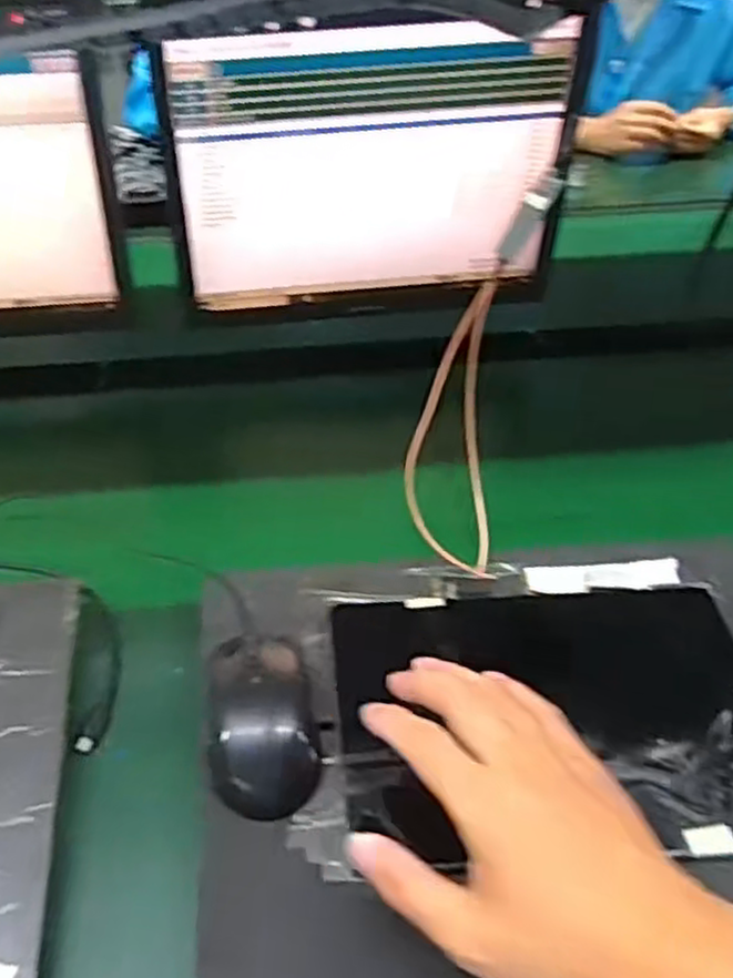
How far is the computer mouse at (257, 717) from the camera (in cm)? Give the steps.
Endpoints: (265, 636), (265, 822)
Real size: about 11.0 cm
Apparent size = 822 - 636 = 186 px
Focal length: about 810 px
Distance from the camera = focal length * real size / apparent size = 810 * 11.0 / 186 = 47.9 cm
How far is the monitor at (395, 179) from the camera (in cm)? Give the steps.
Endpoints: (162, 87), (580, 87)
Real size: about 38.3 cm
Apparent size = 580 - 162 = 418 px
Distance from the camera = focal length * real size / apparent size = 810 * 38.3 / 418 = 74.2 cm
